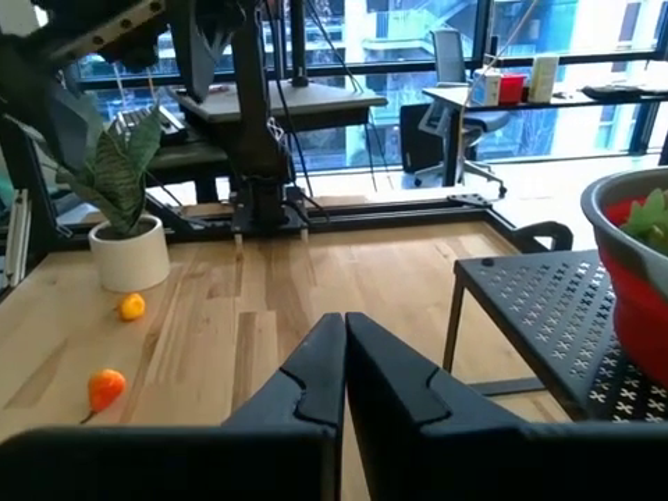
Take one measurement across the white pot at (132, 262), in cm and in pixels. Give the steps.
Physical span ≈ 9.2 cm
Edge pixels: (95, 261), (166, 249)
Span in the image = √((166 − 95)² + (261 − 249)²) = 72 px
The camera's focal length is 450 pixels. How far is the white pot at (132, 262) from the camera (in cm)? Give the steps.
Distance from the camera = focal length × physical span / span in the image = 450 × 9.2 / 72 = 57.5 cm
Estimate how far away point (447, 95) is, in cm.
266.7
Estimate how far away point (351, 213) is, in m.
0.80
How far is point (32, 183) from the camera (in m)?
0.68
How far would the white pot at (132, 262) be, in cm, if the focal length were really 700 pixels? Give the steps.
Distance from the camera = focal length × physical span / span in the image = 700 × 9.2 / 72 = 89.4 cm
